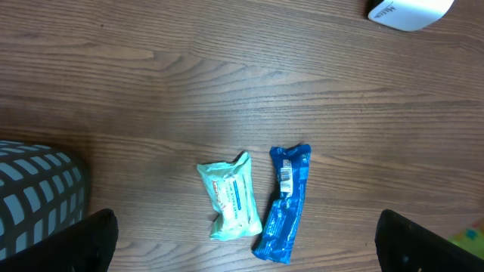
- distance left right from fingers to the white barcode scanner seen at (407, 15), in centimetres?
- 23.0 centimetres right.
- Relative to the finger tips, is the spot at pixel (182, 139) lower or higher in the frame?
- Higher.
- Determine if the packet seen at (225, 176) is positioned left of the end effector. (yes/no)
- Yes.
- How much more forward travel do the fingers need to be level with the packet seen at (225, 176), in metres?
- ~0.217 metres.
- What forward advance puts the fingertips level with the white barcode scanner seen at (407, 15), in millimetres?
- ~312 millimetres.
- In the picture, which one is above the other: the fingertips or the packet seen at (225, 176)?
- The packet seen at (225, 176).
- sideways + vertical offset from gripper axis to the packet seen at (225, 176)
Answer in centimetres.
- 2.5 centimetres left and 13.1 centimetres down.
